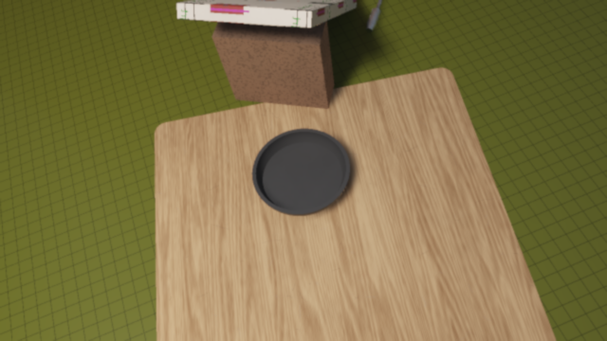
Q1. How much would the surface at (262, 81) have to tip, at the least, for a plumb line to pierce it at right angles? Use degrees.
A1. about 90°

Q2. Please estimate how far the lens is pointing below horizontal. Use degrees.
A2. about 59°

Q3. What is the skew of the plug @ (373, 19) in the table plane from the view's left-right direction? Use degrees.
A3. about 71°

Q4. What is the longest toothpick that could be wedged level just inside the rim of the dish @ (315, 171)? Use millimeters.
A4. about 82 millimeters

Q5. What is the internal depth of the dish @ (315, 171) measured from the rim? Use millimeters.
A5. about 12 millimeters

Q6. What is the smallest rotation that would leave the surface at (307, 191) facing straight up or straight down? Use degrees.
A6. about 0°

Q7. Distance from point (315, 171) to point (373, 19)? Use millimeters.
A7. about 193 millimeters

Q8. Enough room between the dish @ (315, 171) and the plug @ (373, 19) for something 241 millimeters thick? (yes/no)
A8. no

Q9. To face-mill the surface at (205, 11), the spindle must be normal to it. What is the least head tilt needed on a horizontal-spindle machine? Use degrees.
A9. about 40°

